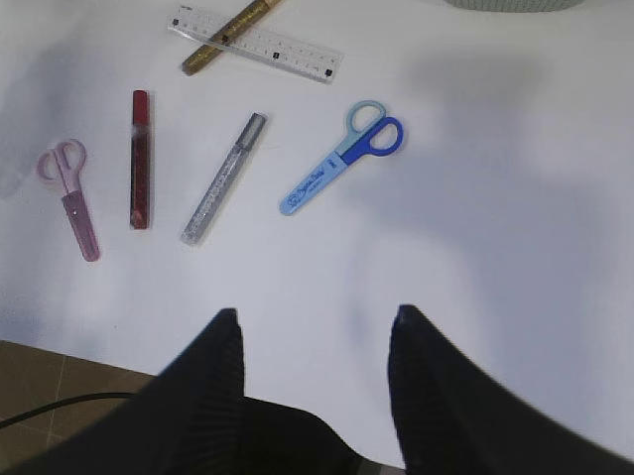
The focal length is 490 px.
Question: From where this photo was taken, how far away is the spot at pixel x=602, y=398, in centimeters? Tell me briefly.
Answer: The spot at pixel x=602, y=398 sits 34.7 cm from the camera.

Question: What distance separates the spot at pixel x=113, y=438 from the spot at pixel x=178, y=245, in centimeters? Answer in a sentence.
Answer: A string stretched from the spot at pixel x=113, y=438 to the spot at pixel x=178, y=245 would measure 38.6 cm.

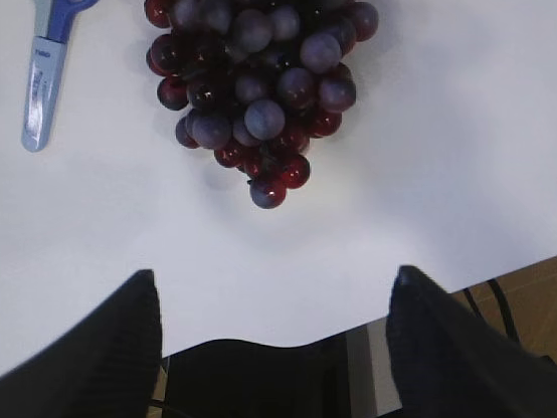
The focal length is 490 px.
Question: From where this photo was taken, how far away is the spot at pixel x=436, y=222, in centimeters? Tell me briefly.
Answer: The spot at pixel x=436, y=222 sits 28.5 cm from the camera.

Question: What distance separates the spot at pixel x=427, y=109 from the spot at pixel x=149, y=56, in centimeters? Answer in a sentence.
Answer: A string stretched from the spot at pixel x=427, y=109 to the spot at pixel x=149, y=56 would measure 15.4 cm.

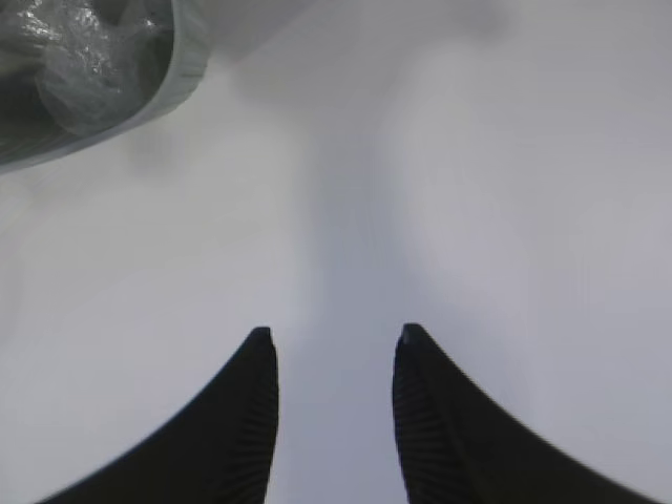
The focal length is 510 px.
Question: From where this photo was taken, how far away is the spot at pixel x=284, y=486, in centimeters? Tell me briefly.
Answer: The spot at pixel x=284, y=486 sits 30.3 cm from the camera.

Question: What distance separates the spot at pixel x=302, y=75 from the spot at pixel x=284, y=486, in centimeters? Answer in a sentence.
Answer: A string stretched from the spot at pixel x=302, y=75 to the spot at pixel x=284, y=486 would measure 23.1 cm.

